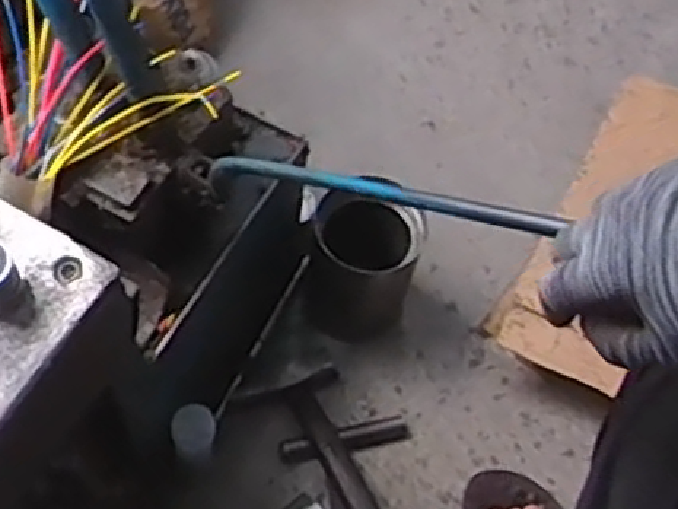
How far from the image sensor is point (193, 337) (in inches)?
40.57

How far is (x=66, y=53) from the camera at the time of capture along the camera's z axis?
731mm

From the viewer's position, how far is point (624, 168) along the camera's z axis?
112.0cm

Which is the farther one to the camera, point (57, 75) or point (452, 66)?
point (452, 66)

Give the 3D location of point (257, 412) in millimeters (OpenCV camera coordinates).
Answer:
(-91, 175, 1023)

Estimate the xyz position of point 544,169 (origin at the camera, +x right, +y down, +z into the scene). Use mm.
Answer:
(270, -112, 1240)

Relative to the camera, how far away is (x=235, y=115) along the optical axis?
908mm

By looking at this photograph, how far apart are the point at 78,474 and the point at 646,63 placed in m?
0.960

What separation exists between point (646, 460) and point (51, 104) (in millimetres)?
518

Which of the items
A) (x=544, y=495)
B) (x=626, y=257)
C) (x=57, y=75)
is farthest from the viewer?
(x=544, y=495)

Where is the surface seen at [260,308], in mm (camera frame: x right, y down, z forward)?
(-92, 63, 1067)

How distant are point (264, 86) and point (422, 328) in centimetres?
39.3

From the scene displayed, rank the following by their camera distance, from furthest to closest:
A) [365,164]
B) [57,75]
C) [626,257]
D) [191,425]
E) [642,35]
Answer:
[642,35]
[365,164]
[191,425]
[57,75]
[626,257]

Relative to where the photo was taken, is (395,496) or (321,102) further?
(321,102)

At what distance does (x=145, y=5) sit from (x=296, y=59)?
0.711ft

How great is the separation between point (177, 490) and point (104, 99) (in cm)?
45.8

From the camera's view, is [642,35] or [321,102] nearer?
[321,102]

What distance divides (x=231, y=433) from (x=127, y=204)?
1.204 feet

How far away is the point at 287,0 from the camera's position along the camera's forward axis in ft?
4.364

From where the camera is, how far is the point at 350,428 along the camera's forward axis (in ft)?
3.385

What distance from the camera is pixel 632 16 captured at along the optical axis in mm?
1383

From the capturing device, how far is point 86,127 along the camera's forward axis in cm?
73.2

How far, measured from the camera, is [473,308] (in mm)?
1121
